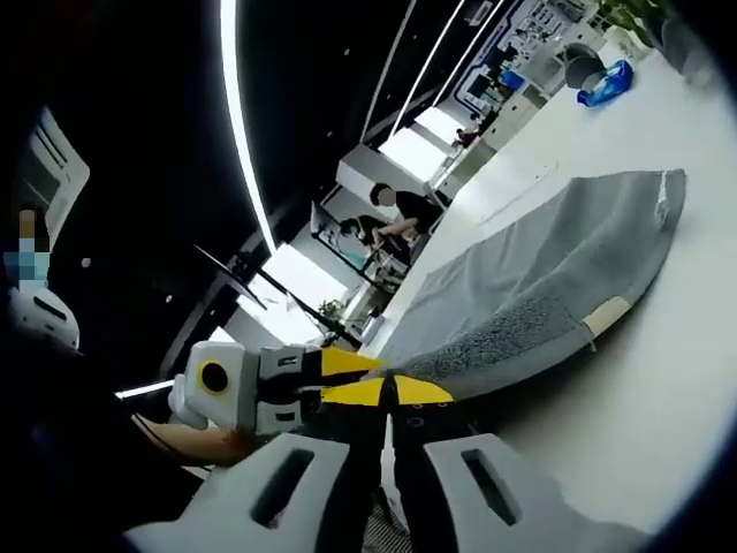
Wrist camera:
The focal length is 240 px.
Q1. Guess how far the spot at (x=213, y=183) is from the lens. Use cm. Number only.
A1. 234.1

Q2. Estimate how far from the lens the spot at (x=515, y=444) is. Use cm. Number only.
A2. 12.9

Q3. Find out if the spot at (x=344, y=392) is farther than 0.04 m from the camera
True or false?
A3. True.

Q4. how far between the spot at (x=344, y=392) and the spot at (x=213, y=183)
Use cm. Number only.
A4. 323.7

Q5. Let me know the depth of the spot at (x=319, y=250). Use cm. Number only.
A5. 503.5

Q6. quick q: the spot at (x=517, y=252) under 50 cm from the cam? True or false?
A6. True.

